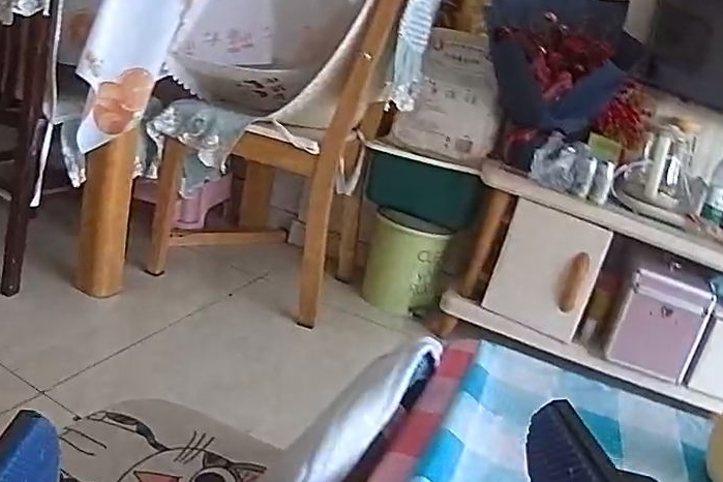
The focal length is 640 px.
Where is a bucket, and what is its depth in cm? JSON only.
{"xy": [407, 249], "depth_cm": 157.7}
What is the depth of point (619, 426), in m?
0.408
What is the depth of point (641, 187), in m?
1.310
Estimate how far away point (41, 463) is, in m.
0.100
